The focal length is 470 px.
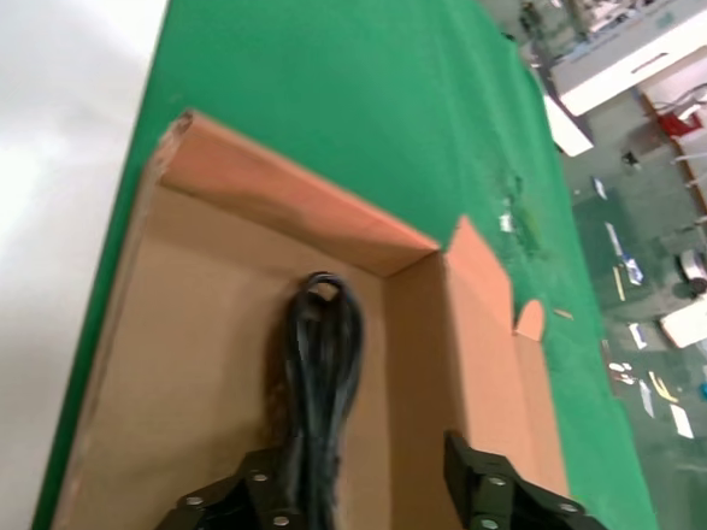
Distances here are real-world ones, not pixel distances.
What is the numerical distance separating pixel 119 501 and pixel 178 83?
0.21 meters

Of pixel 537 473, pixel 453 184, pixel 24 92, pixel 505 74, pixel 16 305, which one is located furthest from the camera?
pixel 505 74

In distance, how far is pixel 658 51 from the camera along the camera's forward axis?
2.53 metres

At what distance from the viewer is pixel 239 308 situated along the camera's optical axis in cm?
24.4

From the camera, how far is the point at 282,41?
1.154 ft

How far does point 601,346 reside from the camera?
584mm

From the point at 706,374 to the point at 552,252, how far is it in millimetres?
4290

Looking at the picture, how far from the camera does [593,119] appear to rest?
4.39 metres

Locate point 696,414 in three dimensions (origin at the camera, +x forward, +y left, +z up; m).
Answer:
(3.336, -2.444, -1.068)

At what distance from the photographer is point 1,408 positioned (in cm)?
16.0

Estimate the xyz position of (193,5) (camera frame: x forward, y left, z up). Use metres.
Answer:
(0.298, 0.102, 0.166)

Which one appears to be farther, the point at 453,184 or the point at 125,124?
the point at 453,184

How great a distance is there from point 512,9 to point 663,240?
2.62 metres

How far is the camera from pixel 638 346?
9.798ft

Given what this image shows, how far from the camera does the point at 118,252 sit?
209mm

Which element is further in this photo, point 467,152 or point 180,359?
point 467,152

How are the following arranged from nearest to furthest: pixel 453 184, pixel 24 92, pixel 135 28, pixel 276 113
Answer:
1. pixel 24 92
2. pixel 135 28
3. pixel 276 113
4. pixel 453 184

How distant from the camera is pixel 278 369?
9.79 inches

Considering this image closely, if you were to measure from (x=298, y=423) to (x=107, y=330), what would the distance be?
0.09m

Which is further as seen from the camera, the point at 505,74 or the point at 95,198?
the point at 505,74

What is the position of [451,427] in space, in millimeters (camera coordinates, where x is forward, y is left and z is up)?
(265, -55, -91)

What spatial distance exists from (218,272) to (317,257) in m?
0.07

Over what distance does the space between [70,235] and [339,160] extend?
0.652 ft
